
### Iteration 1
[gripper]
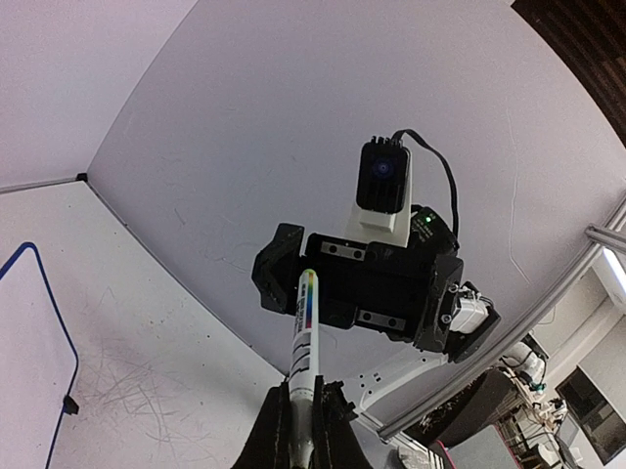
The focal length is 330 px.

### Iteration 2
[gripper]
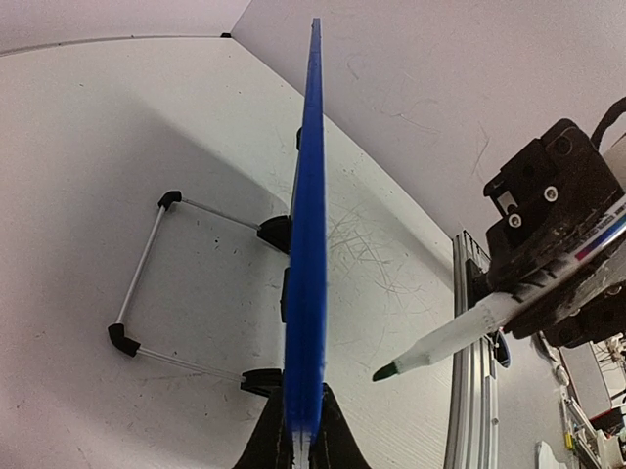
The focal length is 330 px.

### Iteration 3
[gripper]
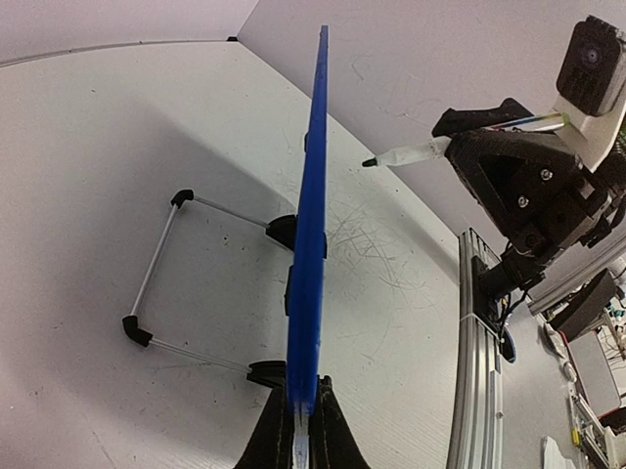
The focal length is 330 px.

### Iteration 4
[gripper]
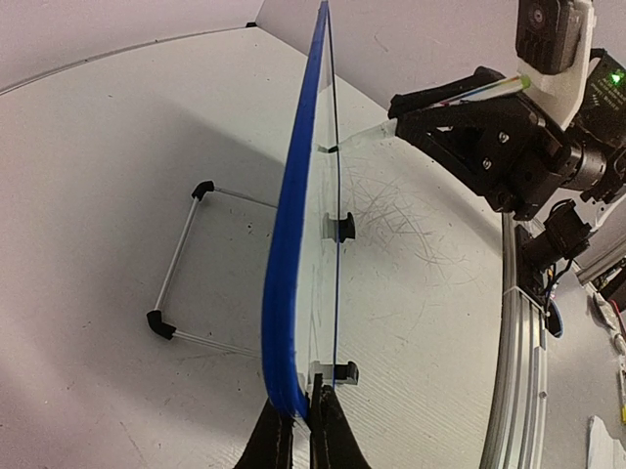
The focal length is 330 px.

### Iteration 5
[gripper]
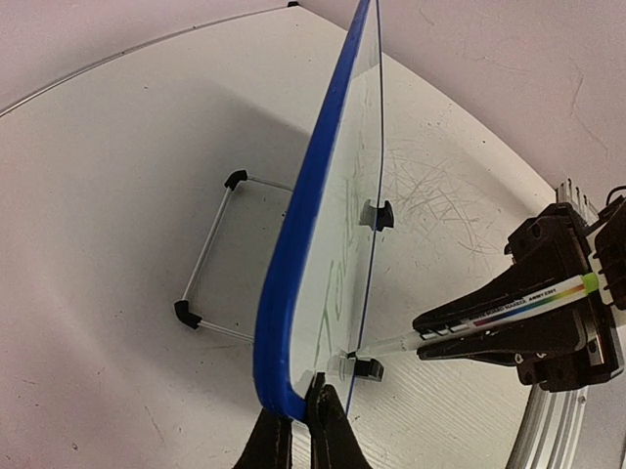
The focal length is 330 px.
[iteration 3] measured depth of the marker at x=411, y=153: 14.7 cm
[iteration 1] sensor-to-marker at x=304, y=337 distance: 12.6 cm
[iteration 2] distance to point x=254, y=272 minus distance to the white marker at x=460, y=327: 23.4 cm
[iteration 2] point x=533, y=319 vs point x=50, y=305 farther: point x=50, y=305
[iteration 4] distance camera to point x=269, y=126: 45.1 cm
